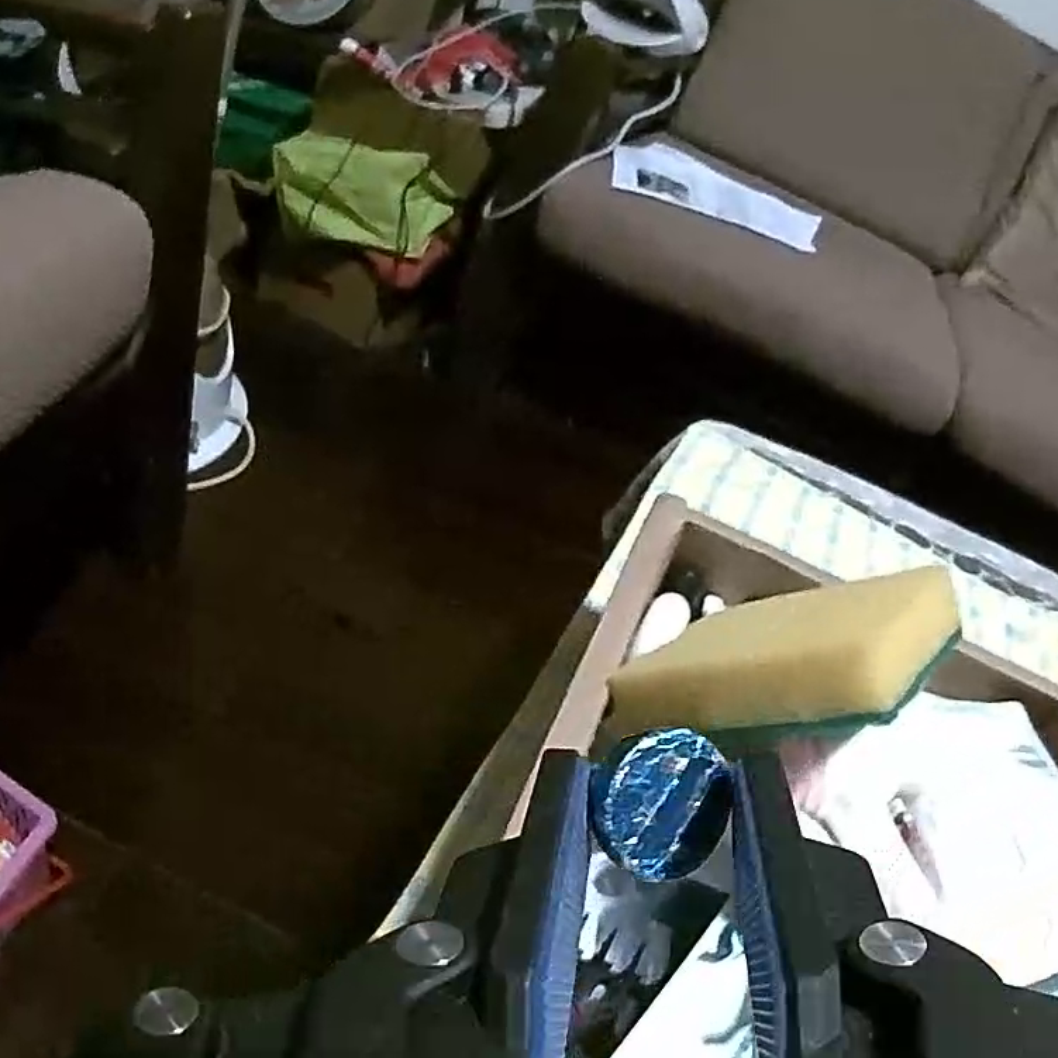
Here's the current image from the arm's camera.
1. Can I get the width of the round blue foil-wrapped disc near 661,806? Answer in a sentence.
The round blue foil-wrapped disc near 661,806 is approximately 2.0cm in width.
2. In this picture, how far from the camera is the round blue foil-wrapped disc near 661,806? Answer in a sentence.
The distance from the camera to the round blue foil-wrapped disc near 661,806 is 11.8cm.
